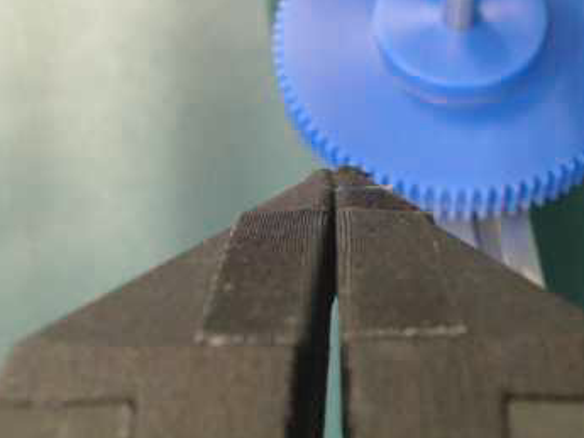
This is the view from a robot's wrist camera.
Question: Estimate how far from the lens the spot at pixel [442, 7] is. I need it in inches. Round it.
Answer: Approximately 13 inches.

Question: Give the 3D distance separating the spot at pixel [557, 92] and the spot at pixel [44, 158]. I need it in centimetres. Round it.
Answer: They're about 19 centimetres apart.

